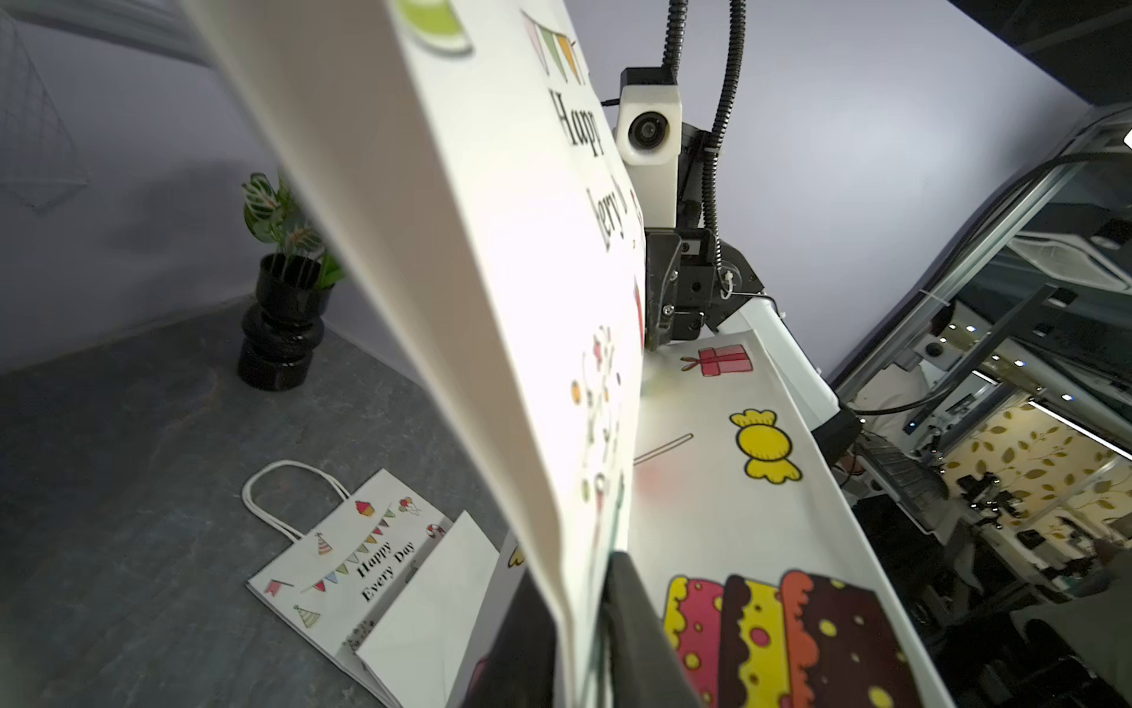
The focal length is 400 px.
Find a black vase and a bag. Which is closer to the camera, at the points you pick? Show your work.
Black vase: pixel (285, 330), depth: about 57.7 cm
Bag: pixel (336, 579), depth: about 46.2 cm
Depths: 46.2 < 57.7
Closer: bag
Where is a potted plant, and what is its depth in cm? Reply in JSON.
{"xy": [300, 271], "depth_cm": 57.5}
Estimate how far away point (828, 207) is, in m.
0.65
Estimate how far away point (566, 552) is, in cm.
7.2
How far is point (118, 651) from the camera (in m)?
0.34
